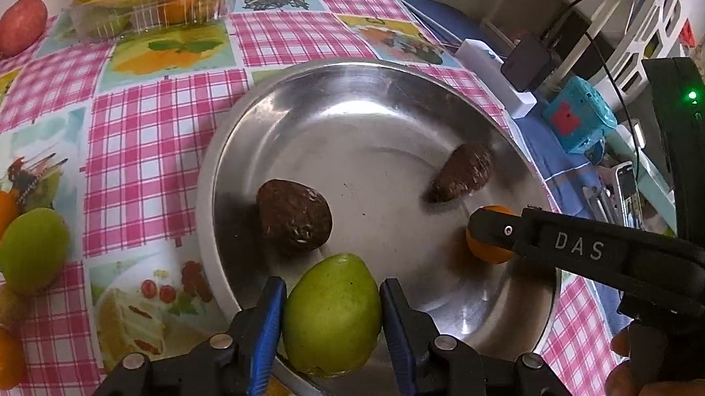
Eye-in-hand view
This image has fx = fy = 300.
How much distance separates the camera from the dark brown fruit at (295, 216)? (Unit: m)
Approximately 0.137 meters

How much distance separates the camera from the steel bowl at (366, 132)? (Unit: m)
Approximately 0.209 meters

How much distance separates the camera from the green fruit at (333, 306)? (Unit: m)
Approximately 0.097 meters

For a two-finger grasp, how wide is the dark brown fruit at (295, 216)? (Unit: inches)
Approximately 1.3 inches

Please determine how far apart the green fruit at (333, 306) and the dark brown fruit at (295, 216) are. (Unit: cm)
Approximately 5.2 centimeters

